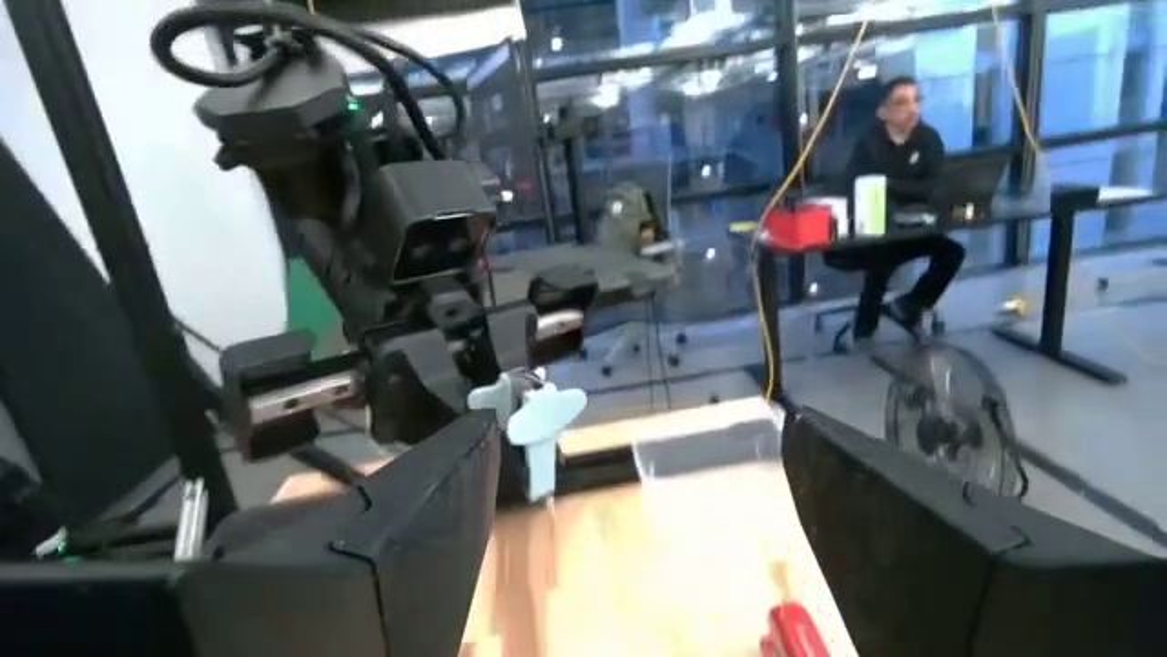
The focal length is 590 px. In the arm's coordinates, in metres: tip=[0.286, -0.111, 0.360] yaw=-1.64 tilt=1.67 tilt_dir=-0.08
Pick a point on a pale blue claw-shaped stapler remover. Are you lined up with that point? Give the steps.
Pale blue claw-shaped stapler remover: at (537, 409)
Where the gripper would land if lowered straight down: below the image
Offset right in the image ≈ -0.036 m
Offset up in the image ≈ 0.107 m
Image right, in the arm's axes = (cos(yaw), sin(yaw)) = (cos(-1.64), sin(-1.64)) = (-0.069, -0.998)
Image up, in the arm's axes = (-sin(yaw), cos(yaw)) = (0.998, -0.069)
Move = offset right · image right + offset up · image up = -0.036 · (-0.069, -0.998) + 0.107 · (0.998, -0.069) = (0.109, 0.029) m
Goal = tip + move = (0.286, -0.111) + (0.109, 0.029) = (0.395, -0.082) m
Distance to move = √(0.109² + 0.029²) = 0.113 m
Lined up (within 0.02 m)? 0.113 ≥ 0.02, so no
